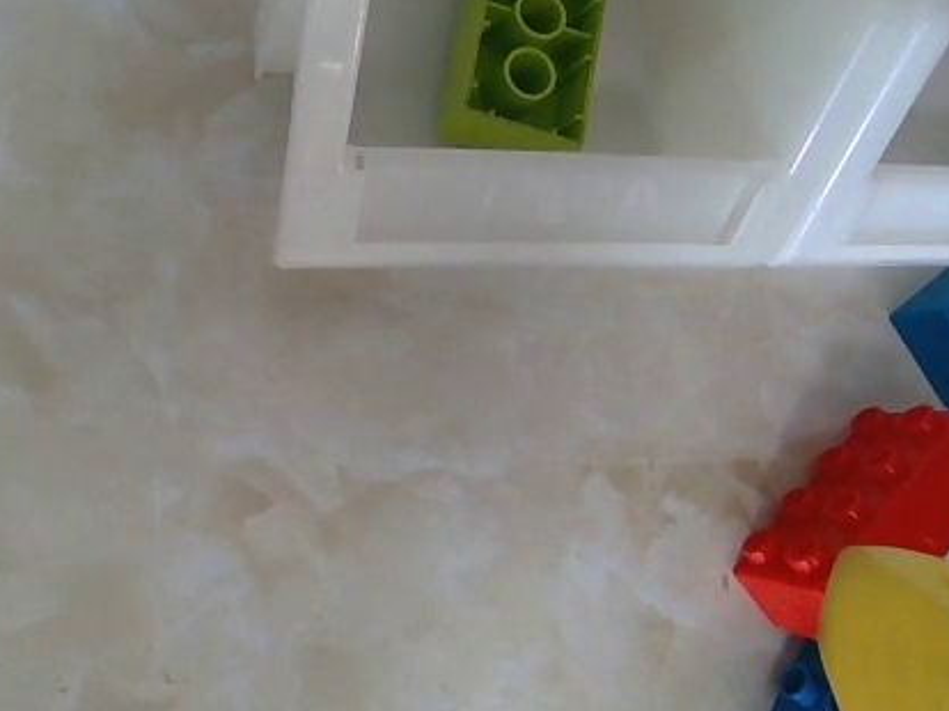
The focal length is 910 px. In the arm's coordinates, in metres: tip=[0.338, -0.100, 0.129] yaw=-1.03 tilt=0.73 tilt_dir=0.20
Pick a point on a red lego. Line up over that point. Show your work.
Red lego: pixel (876, 505)
Where the gripper would land: (221, 521)
Error right in the picture: about 0.151 m
Error up in the picture: about 0.004 m
Picture right, in the arm's axes = (cos(yaw), sin(yaw)) = (cos(-1.03), sin(-1.03)) = (0.515, -0.857)
Picture up, in the arm's axes = (-sin(yaw), cos(yaw)) = (0.857, 0.515)
Move = error right * picture right + error up * picture up = 0.151 * (0.515, -0.857) + 0.004 * (0.857, 0.515) = (0.081, -0.127) m
New position = tip + move = (0.338, -0.100) + (0.081, -0.127) = (0.419, -0.227) m
Length of the move = sqrt(0.081^2 + (-0.127)^2) = 0.151 m
Lined up to begin with (within 0.02 m)? 0.151 >= 0.02, so no
